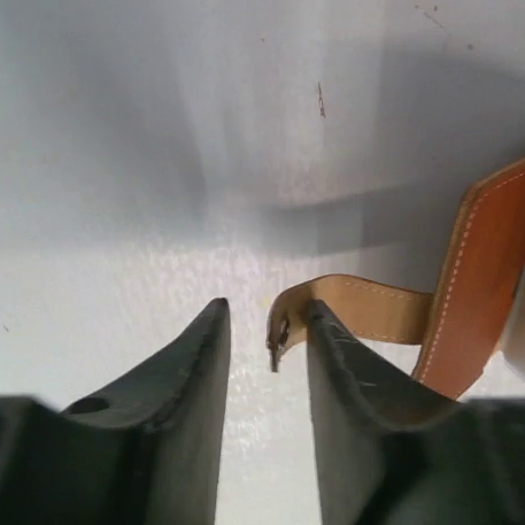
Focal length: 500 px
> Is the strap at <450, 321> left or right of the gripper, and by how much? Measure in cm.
right: 6.0
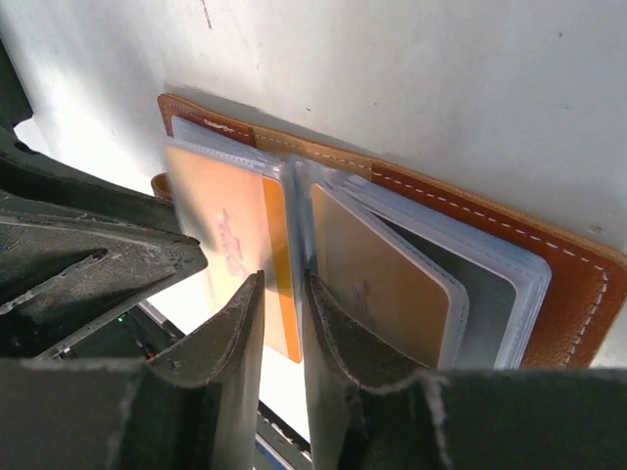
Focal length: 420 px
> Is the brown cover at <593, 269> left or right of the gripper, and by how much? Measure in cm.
right: 5.7
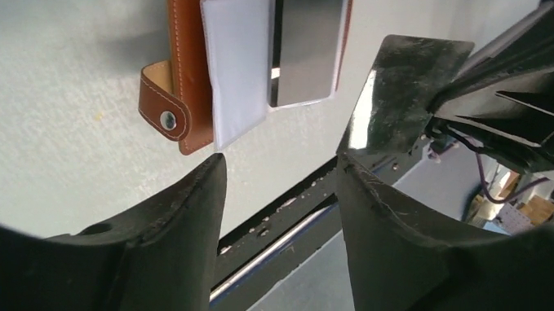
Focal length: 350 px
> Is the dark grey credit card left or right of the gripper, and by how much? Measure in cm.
right: 1.8
